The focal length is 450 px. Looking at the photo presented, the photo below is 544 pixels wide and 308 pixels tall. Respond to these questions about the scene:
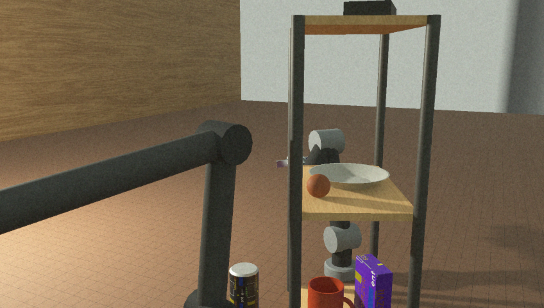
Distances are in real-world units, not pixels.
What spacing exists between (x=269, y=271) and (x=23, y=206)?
81.7 cm

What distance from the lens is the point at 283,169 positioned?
2.388 meters

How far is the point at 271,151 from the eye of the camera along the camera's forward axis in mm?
2831

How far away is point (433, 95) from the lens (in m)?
0.706

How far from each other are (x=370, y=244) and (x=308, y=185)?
1.270 feet

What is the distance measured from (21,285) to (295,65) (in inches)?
38.46

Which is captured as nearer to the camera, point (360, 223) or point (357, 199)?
point (357, 199)

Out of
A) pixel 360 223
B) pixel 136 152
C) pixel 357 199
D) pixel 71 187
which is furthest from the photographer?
pixel 360 223

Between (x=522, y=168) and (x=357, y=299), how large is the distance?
1.879m

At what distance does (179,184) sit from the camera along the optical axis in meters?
2.115

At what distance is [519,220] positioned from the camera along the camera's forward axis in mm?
1655

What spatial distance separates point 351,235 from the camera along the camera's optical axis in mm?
1194

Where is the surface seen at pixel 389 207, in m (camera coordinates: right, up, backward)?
(0.203, -0.093, -0.786)

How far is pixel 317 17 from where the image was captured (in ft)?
2.275

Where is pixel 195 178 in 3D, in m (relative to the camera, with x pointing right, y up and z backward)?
(-0.374, -0.118, -2.226)

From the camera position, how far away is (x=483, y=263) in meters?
1.314

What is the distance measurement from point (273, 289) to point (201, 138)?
59.1 centimetres

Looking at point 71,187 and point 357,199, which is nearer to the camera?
point 71,187

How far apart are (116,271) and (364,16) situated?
976mm

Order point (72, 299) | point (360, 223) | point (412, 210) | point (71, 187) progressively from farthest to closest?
point (360, 223), point (72, 299), point (412, 210), point (71, 187)

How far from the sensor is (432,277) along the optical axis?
1.230 m

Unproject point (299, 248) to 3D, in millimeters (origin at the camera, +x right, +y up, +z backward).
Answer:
(46, -160, -766)

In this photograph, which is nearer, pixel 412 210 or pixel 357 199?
pixel 412 210
